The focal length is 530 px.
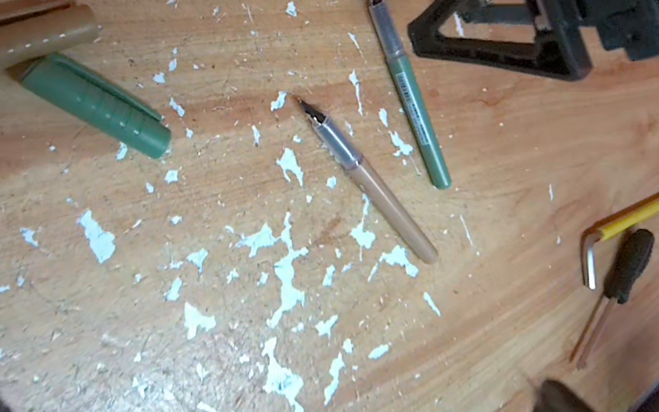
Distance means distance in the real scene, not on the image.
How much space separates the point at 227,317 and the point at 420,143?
5.83 inches

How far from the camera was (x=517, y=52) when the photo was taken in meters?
0.237

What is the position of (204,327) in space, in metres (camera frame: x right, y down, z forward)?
(-0.055, 0.048, 0.234)

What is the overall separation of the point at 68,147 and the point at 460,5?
18.1 centimetres

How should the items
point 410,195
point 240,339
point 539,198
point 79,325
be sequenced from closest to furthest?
1. point 79,325
2. point 240,339
3. point 410,195
4. point 539,198

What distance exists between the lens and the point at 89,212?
19.7cm

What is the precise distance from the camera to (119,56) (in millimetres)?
199

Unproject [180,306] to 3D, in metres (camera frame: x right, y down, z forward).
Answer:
(-0.064, 0.038, 0.226)

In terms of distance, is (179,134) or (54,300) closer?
(54,300)

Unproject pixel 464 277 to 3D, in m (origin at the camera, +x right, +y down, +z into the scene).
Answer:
(0.081, 0.038, 0.354)

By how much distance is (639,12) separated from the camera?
0.664 feet

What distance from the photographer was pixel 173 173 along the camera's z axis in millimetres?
219

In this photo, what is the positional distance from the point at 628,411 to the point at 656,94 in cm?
26.9

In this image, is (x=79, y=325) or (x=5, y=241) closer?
(x=5, y=241)

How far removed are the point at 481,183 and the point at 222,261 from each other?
0.643 feet

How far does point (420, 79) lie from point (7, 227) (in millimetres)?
235

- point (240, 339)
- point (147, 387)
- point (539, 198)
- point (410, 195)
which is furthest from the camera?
point (539, 198)

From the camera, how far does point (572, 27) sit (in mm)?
216

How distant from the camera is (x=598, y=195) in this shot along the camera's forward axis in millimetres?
469

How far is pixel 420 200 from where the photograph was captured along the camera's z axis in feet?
1.065

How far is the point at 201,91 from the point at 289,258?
88mm

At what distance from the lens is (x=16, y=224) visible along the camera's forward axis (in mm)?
180
